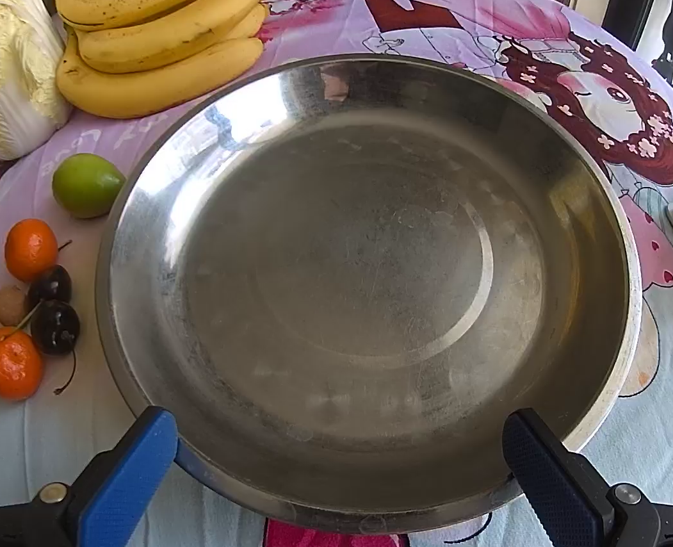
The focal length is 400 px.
Question: Point (359, 118) — depth? [cm]
Answer: 22.4 cm

Question: Please estimate how far point (191, 314) lies from point (413, 84). [cm]
Answer: 17.7 cm

Question: Calculate the distance from point (359, 118) to point (470, 287). [cm]
Answer: 12.3 cm

Question: Which is farther away in this picture, point (413, 84) or point (470, 287)?
Answer: point (413, 84)

Question: Tell me how far it is between point (438, 339) and point (499, 289). [cm]
Answer: 3.8 cm

Question: Please tell me the depth of point (438, 339) as seen from the camera. [cm]
Answer: 15.7 cm

